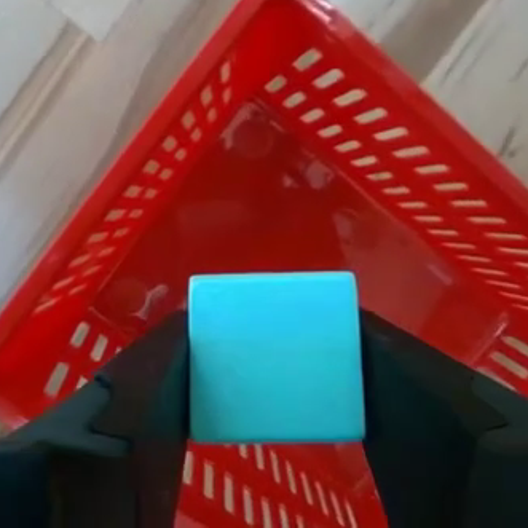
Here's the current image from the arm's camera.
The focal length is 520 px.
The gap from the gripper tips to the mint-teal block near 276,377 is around 2 cm.
